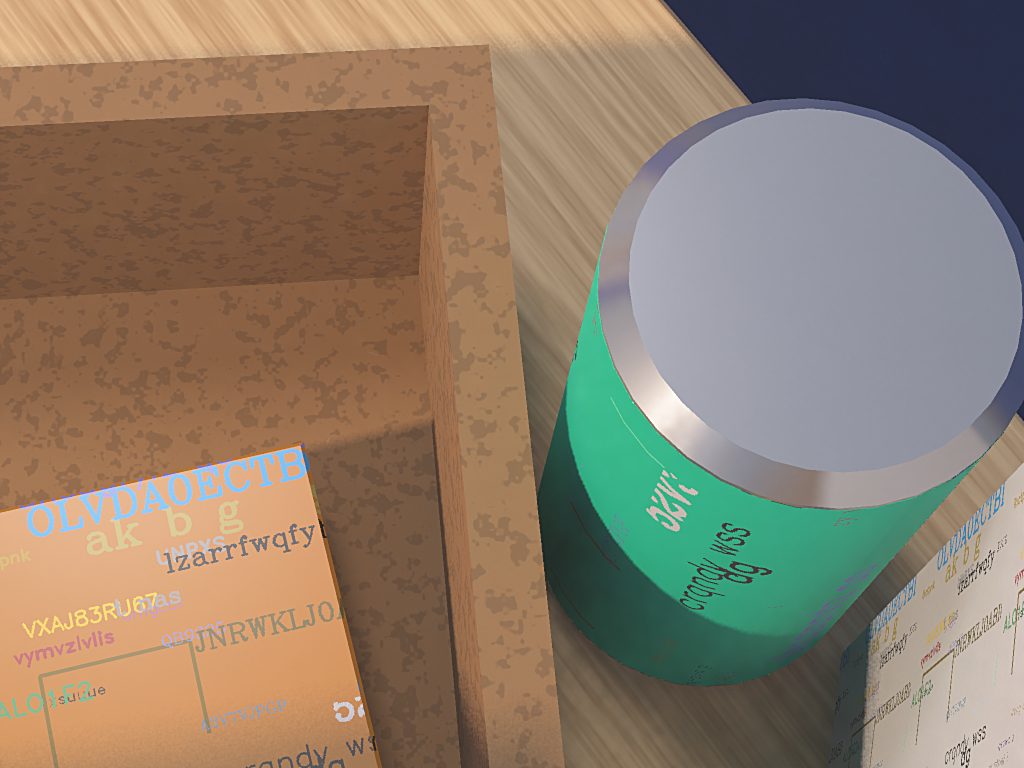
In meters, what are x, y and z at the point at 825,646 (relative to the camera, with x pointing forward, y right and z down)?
(0.391, 0.063, 0.052)

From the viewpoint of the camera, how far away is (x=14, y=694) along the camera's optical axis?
343mm

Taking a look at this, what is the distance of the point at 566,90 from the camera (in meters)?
0.434

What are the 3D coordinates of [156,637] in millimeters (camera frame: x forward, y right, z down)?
(349, -63, 45)

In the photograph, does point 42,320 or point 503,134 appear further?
point 503,134

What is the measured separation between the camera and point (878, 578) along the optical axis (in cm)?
39.7

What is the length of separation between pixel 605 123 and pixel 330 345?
81mm

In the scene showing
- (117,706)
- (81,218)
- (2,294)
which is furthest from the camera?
(2,294)

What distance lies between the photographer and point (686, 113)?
43.4cm

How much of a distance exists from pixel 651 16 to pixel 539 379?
92mm

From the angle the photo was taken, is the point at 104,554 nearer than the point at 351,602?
Yes

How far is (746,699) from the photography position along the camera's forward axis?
386mm

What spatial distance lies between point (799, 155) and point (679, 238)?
0.92 inches

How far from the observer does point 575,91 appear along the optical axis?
43.4 cm

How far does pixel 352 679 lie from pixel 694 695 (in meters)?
0.075

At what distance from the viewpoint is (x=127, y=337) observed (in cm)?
40.2

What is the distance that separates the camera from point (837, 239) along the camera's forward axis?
11.33 inches
